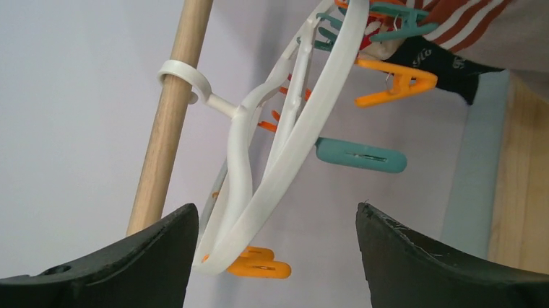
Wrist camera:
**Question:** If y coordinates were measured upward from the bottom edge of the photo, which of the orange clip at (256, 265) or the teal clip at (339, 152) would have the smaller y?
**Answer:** the orange clip

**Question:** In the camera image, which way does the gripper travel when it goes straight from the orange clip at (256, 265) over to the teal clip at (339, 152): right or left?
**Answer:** right

